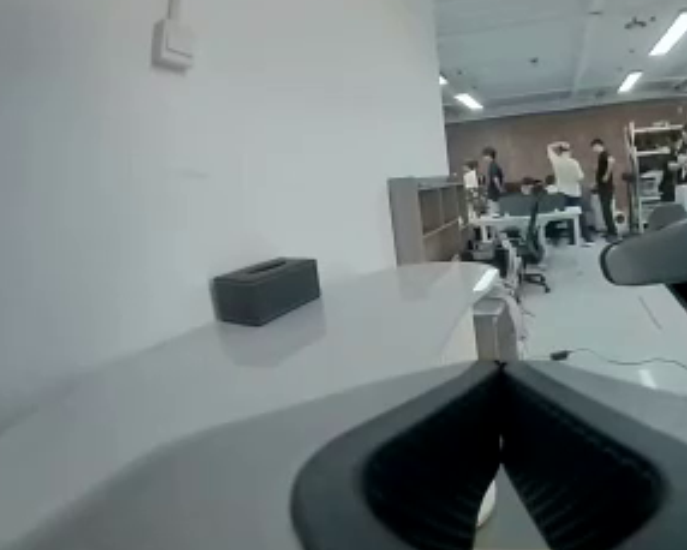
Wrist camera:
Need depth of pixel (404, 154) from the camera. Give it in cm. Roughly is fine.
179 cm

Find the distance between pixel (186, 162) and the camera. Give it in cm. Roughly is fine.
81 cm

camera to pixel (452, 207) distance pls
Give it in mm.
2077 mm

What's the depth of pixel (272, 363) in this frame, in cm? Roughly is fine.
64 cm

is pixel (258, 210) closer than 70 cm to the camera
No

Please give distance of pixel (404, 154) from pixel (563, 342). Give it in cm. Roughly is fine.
188 cm

